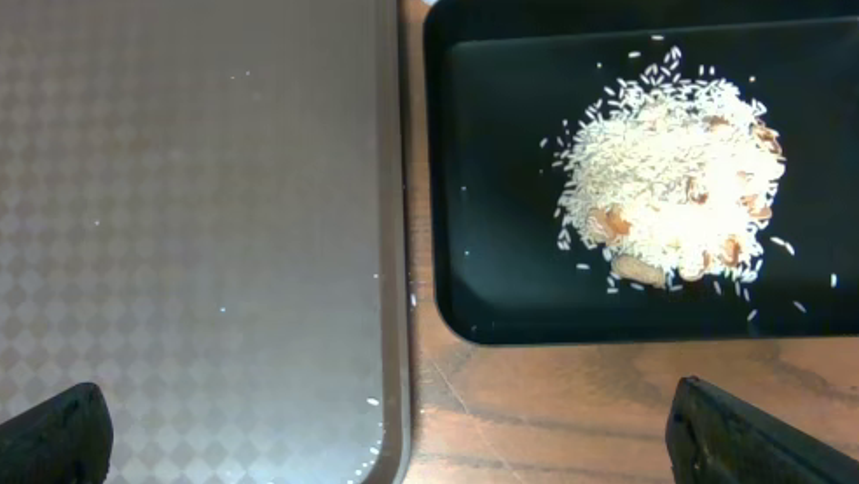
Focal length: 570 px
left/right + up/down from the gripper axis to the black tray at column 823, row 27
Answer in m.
right 0.251, up 0.040
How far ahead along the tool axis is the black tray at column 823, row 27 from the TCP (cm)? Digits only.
26.5
